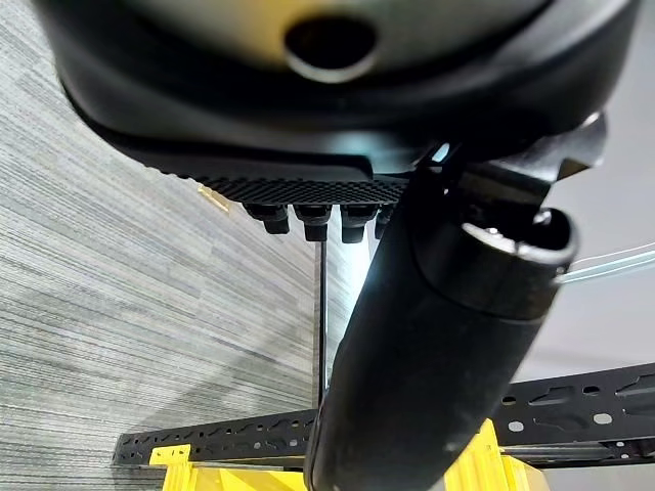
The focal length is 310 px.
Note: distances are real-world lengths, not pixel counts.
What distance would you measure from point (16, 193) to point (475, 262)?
0.73 meters

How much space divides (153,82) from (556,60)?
5.9 centimetres

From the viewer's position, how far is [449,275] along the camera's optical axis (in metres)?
0.06

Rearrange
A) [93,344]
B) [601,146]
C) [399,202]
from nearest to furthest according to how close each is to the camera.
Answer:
[601,146], [399,202], [93,344]

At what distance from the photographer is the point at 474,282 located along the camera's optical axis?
61 mm

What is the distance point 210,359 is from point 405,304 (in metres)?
0.76

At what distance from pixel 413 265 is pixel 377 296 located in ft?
0.05

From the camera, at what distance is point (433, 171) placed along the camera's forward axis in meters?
0.06

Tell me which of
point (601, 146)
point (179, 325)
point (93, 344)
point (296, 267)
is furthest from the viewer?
point (296, 267)

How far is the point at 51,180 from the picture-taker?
56.5 cm

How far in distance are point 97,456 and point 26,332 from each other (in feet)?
0.73

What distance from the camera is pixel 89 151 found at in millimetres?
640

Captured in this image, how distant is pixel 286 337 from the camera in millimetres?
988

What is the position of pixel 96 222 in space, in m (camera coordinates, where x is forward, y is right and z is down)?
(0.609, -0.470, -0.072)

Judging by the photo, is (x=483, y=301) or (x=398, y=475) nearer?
(x=483, y=301)

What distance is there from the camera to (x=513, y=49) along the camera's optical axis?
4.0 centimetres

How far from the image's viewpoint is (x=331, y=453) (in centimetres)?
9.7

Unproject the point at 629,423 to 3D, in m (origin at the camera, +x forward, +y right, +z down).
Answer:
(0.201, 0.197, 0.110)

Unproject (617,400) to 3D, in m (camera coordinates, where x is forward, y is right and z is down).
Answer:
(0.210, 0.196, 0.098)

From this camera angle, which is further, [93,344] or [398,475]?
[93,344]

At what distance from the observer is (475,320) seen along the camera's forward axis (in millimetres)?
65

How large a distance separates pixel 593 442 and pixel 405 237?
0.850 feet

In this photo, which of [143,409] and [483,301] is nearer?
[483,301]
